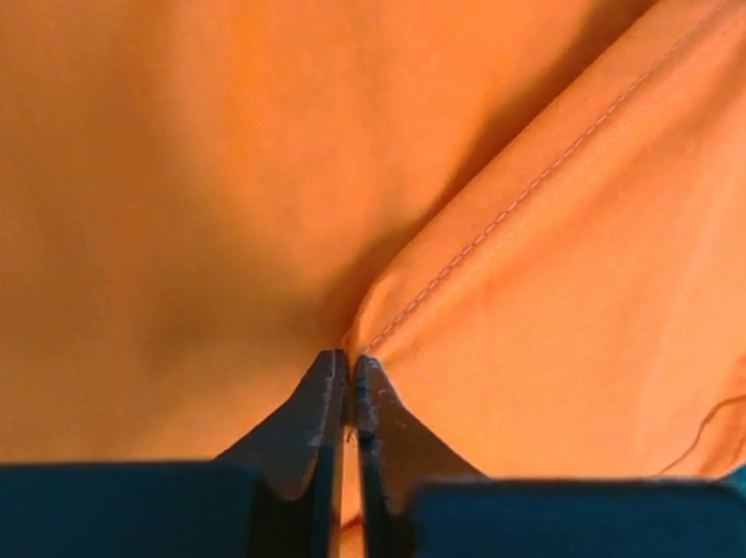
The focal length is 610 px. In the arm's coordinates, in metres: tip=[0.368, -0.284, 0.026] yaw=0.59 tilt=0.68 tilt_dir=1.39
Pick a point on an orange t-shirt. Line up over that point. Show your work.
Orange t-shirt: at (514, 156)
Spot straight below the gripper: (331, 353)
Gap right in the image: about 0.050 m
Gap up in the image: about 0.048 m
Image right, in the arm's axes = (cos(yaw), sin(yaw)) = (cos(0.59), sin(0.59)) = (0.831, 0.556)
Image up, in the arm's axes = (-sin(yaw), cos(yaw)) = (-0.556, 0.831)
Move = gap right * image right + gap up * image up = 0.050 * (0.831, 0.556) + 0.048 * (-0.556, 0.831) = (0.015, 0.068) m
Goal = tip + move = (0.368, -0.284) + (0.015, 0.068) = (0.383, -0.216) m
Distance to move = sqrt(0.015^2 + 0.068^2) = 0.070 m
Lined up before moving (within 0.02 m)? 0.070 >= 0.02, so no
